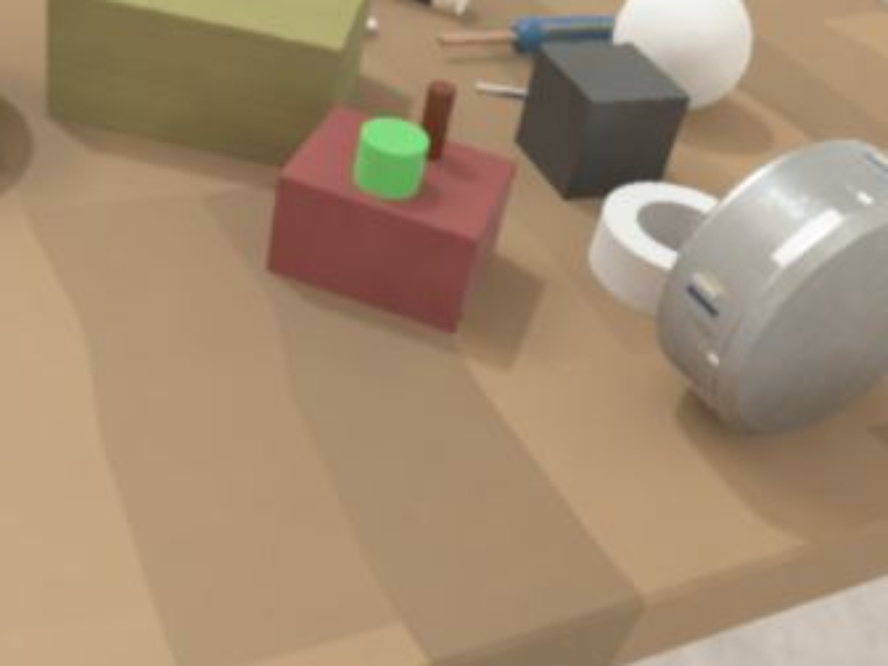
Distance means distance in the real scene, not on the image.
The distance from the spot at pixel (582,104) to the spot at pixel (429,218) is 0.10 metres.
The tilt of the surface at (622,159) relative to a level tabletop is 90 degrees.
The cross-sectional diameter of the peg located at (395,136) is 0.02 metres.
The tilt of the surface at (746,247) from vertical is 33 degrees.
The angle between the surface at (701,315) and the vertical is 3 degrees.
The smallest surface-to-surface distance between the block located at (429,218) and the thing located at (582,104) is 0.05 metres.
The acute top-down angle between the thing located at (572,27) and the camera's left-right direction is 25 degrees.
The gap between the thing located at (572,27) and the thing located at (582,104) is 0.06 metres.
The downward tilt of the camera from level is 39 degrees.
